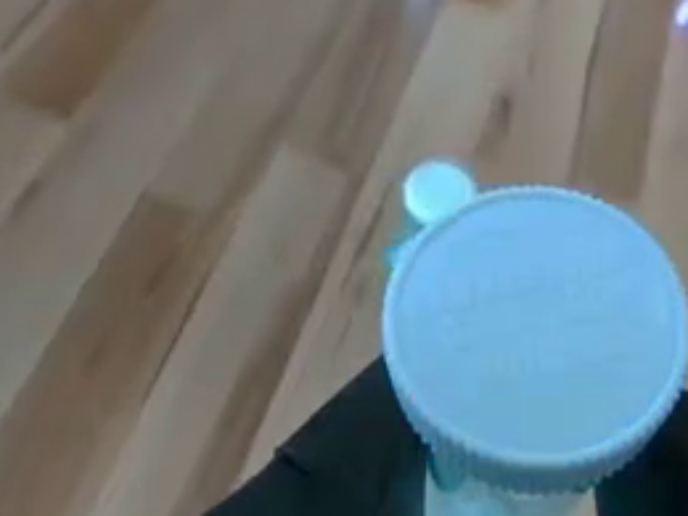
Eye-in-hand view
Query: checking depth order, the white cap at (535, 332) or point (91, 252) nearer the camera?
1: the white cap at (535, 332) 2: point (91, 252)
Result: 1
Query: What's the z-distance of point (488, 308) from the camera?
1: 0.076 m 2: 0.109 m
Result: 1
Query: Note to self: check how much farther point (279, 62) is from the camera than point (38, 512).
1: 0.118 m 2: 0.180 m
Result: 1
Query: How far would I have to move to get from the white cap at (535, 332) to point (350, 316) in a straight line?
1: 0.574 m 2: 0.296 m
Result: 2
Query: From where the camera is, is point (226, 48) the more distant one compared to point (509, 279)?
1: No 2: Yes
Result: 2
